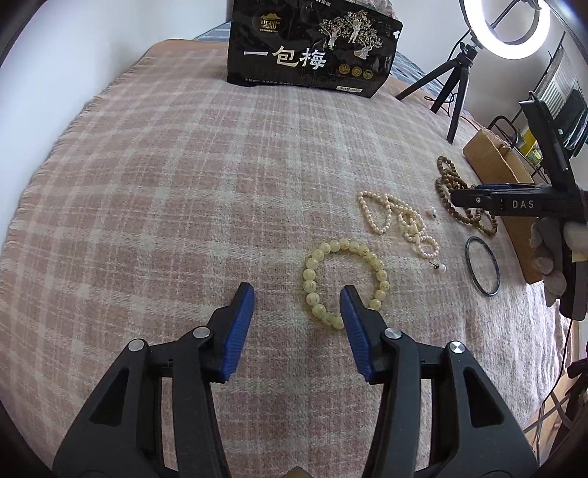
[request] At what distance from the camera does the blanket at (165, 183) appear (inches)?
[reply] About 5.7 in.
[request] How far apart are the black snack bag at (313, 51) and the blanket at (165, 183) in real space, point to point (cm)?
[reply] About 24.7 cm.
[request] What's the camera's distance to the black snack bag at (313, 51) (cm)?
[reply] About 22.6 cm.
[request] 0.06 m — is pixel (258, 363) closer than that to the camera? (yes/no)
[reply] No.
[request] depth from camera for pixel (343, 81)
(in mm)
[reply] About 271 mm.
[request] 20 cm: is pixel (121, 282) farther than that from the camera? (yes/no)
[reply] No.
